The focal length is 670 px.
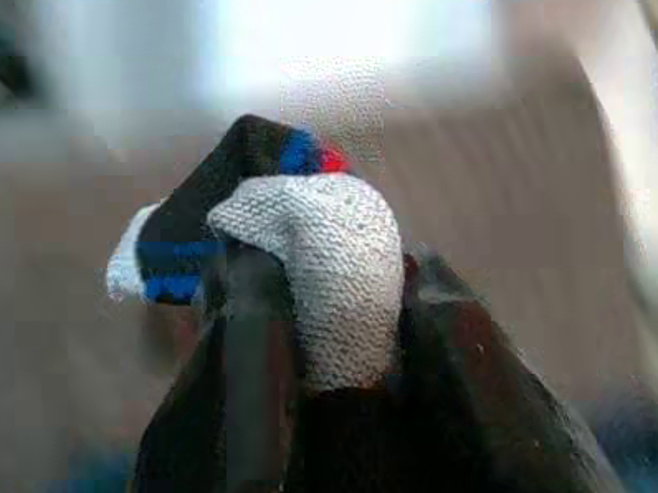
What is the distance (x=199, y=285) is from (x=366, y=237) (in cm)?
2.4

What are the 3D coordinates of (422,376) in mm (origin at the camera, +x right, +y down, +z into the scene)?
(10, 14, 73)

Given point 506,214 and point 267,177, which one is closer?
point 267,177

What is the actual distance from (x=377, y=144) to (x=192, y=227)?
0.795 ft

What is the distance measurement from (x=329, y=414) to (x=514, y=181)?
34.1 centimetres

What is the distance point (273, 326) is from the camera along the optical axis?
72 mm

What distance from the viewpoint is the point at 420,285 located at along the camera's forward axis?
0.083m

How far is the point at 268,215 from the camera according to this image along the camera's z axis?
0.283ft

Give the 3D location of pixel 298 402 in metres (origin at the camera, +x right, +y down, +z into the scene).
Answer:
(-0.003, 0.016, 0.069)

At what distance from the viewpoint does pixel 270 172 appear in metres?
0.097

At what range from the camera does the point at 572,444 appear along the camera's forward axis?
0.209ft

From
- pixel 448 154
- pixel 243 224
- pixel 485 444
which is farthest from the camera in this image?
pixel 448 154

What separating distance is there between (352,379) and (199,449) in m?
0.021

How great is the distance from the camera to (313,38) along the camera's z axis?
0.302 m

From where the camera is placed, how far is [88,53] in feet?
1.027

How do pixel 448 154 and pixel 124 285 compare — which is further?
pixel 448 154

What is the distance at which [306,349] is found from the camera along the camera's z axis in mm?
76

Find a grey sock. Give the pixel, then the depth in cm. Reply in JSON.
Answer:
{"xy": [321, 260], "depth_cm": 7.9}
